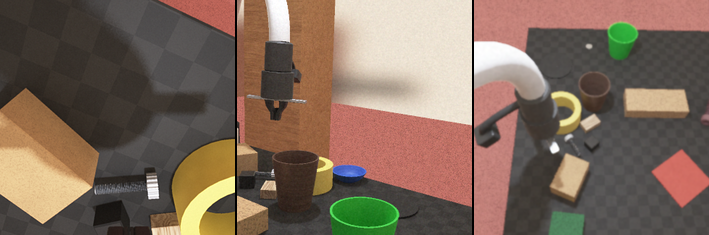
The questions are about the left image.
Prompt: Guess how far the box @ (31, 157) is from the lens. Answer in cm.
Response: 18.1 cm.

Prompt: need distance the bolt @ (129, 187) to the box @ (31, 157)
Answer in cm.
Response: 9.6 cm.

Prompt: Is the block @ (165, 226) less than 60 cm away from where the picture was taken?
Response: Yes.

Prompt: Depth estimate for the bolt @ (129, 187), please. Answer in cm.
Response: 23.1 cm.

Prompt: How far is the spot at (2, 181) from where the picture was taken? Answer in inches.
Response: 7.6 in.

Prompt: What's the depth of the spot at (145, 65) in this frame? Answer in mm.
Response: 196 mm.

